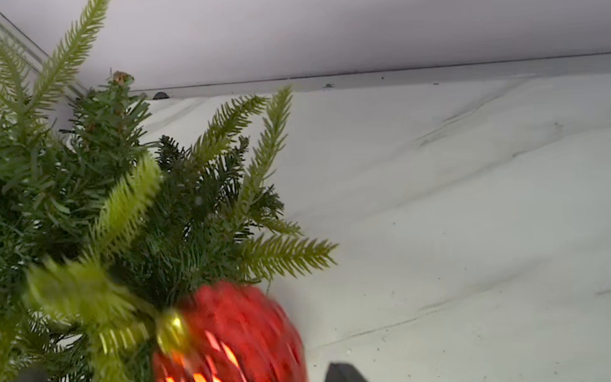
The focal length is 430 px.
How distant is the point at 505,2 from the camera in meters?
0.448

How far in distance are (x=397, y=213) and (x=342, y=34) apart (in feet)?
0.665

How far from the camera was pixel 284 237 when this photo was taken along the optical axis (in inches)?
10.06

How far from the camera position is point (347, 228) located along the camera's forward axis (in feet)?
1.565

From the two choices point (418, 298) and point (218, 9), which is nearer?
point (418, 298)

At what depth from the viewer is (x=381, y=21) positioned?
0.492 metres

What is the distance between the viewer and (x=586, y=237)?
1.359ft

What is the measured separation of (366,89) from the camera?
542 millimetres

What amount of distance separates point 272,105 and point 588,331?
30.3cm

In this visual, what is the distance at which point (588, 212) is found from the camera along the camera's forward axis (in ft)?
1.385

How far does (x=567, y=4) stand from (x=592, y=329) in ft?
0.827

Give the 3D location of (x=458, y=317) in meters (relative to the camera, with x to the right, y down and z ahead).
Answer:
(0.118, 0.096, 0.414)

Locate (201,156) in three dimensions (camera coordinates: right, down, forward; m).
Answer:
(-0.062, -0.019, 0.249)

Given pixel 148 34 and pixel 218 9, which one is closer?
pixel 218 9

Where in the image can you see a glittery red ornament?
(230, 373)

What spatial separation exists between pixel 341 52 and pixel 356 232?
0.212 m

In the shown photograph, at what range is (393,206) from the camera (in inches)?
18.60

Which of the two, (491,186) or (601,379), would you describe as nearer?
(601,379)
